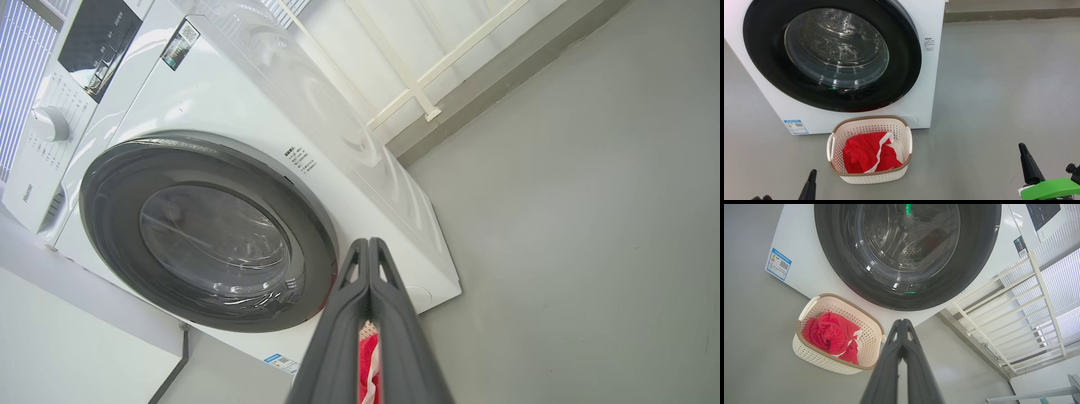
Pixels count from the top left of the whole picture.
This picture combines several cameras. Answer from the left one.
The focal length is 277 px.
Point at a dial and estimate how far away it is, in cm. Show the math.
Position in the image: (50, 123)
Edges: (48, 106), (52, 141)
Apparent size = √((52 - 48)² + (141 - 106)²) = 35 px
Physical size ≈ 5.6 cm
Distance from the camera = focal length · physical size / apparent size = 277 · 5.6 / 35 = 44.3 cm
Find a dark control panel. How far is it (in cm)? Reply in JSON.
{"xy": [99, 45], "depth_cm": 37.2}
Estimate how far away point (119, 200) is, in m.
0.464
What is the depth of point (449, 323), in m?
0.589
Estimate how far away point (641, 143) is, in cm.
54.5
